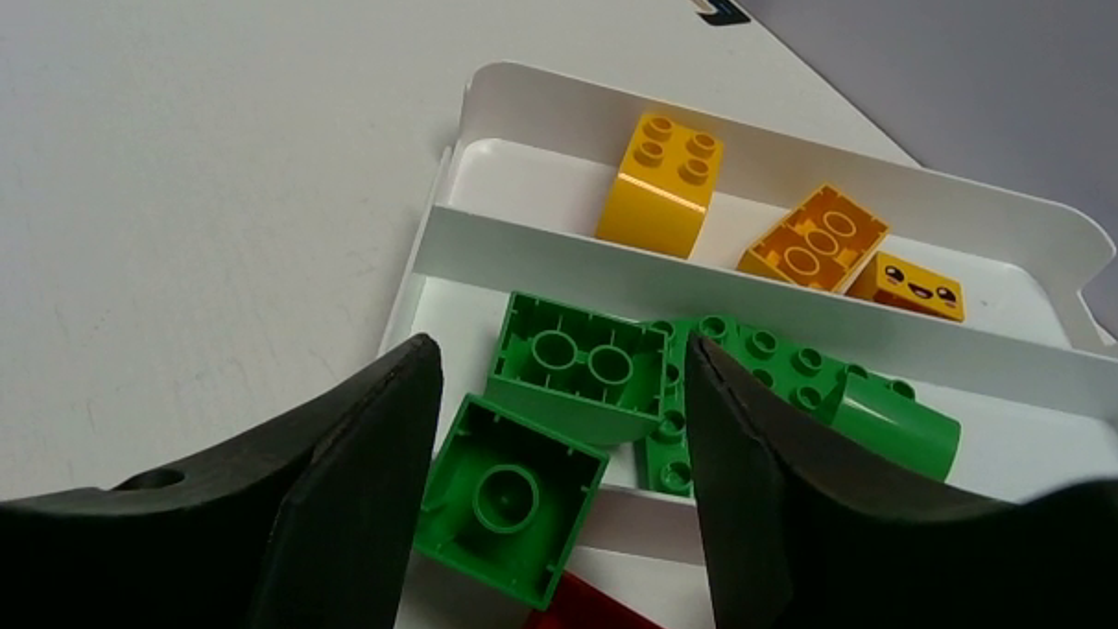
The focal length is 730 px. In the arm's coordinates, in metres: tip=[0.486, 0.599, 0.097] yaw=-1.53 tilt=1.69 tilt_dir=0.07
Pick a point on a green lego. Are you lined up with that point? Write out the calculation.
Green lego: pixel (510, 484)
Spot straight below the gripper: (504, 499)
Gap right in the image ≈ -0.005 m
Gap up in the image ≈ -0.021 m, ignoring height (the point only appears above the landing spot because of the viewpoint)
Image right, in the arm's axes = (cos(yaw), sin(yaw)) = (cos(-1.53), sin(-1.53)) = (0.041, -0.999)
Image up, in the arm's axes = (-sin(yaw), cos(yaw)) = (0.999, 0.041)
Move = gap right × image right + gap up × image up = -0.005 × (0.041, -0.999) + (-0.021) × (0.999, 0.041) = (-0.021, 0.004) m
New position = tip + move = (0.486, 0.599) + (-0.021, 0.004) = (0.465, 0.603) m
Distance to move = √((-0.021)² + 0.004²) = 0.021 m
Lined up (within 0.02 m)? 0.021 ≥ 0.02, so no
